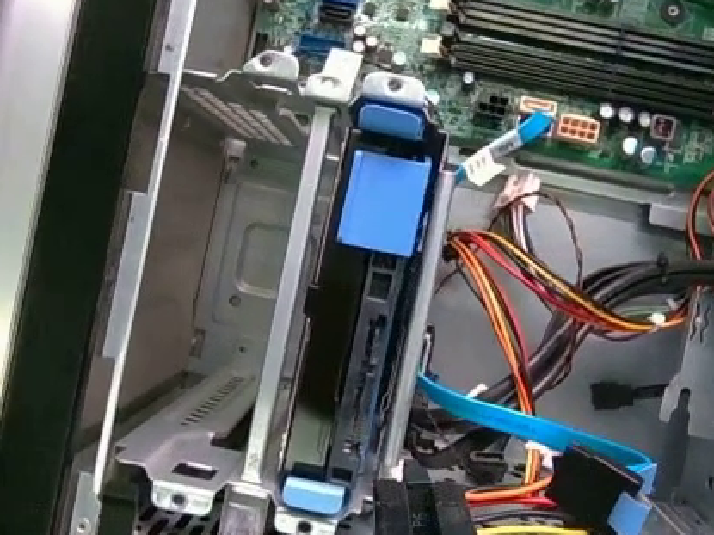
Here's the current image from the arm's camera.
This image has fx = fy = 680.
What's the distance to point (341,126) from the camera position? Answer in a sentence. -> From where the picture was taken, point (341,126) is about 0.195 meters away.
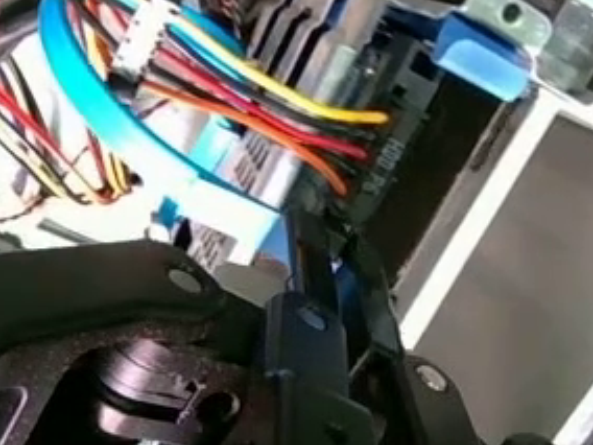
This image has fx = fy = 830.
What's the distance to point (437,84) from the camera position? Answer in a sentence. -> From where the picture was taken, point (437,84) is about 0.162 meters away.
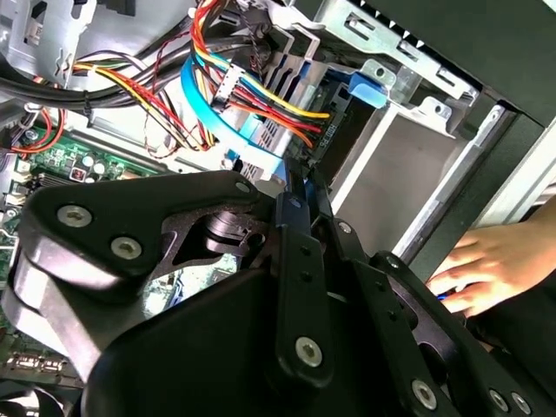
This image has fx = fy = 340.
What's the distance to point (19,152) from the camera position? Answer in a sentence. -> From where the picture was taken, point (19,152) is about 0.239 meters away.
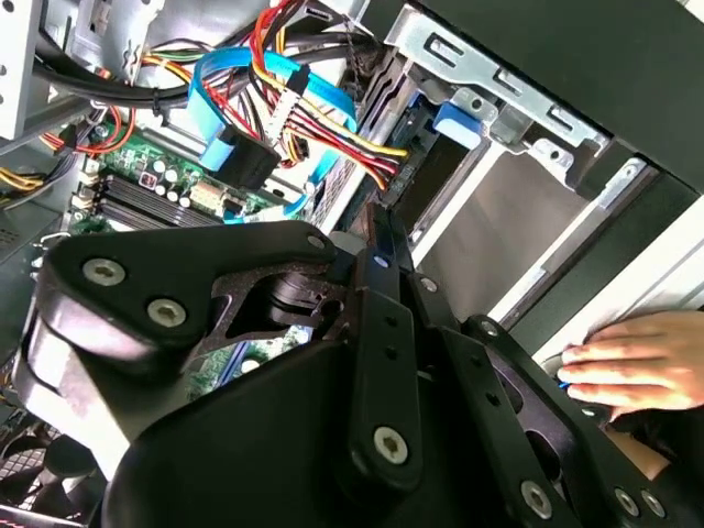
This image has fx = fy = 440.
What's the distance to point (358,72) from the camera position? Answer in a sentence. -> From where the picture was taken, point (358,72) is about 0.259 meters away.
